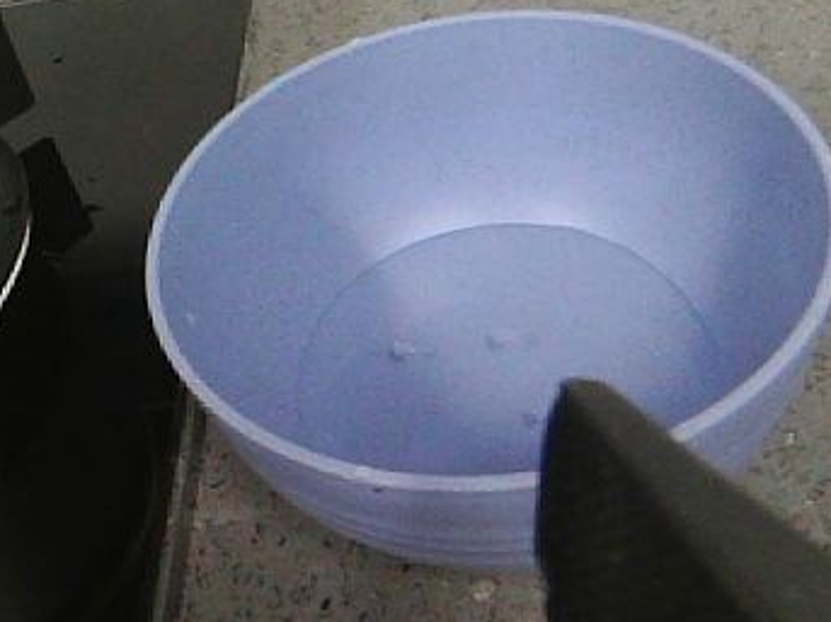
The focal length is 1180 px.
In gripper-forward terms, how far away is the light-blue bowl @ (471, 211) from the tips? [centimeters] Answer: around 20.6cm
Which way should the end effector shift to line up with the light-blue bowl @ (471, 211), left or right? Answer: right
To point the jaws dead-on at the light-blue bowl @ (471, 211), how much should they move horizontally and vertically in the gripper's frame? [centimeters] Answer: right 5.9cm, down 6.0cm
